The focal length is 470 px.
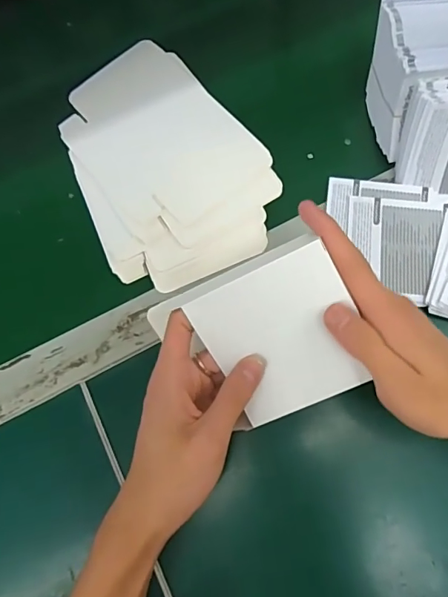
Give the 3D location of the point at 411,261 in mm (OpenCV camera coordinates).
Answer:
(150, -30, 368)

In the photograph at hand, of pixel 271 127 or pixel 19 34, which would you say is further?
pixel 271 127

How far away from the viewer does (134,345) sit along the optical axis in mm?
376

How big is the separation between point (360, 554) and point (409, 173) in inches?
18.78

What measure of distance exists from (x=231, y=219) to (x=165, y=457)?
7.57 inches

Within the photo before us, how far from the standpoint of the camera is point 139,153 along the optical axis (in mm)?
401

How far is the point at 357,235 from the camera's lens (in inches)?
14.79

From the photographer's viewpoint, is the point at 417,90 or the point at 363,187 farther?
the point at 363,187

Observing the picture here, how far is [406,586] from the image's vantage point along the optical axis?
580 mm

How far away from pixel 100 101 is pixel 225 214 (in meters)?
0.17

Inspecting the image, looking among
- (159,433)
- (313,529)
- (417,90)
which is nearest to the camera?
(159,433)

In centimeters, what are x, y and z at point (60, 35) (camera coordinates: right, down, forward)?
(-22.8, -36.7, 64.8)

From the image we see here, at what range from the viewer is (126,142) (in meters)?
0.40

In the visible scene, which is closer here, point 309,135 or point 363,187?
point 363,187

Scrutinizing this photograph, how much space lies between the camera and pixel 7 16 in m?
0.59

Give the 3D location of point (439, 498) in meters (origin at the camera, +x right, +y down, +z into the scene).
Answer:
(0.282, 0.261, 0.620)

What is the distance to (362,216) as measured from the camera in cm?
37.8

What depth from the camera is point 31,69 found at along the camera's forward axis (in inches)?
25.94

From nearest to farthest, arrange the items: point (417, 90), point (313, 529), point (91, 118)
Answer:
point (417, 90), point (91, 118), point (313, 529)

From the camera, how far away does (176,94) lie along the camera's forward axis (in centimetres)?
42.0

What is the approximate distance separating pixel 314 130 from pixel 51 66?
0.41m

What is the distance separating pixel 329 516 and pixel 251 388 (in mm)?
404

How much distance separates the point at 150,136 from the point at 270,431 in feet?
1.37
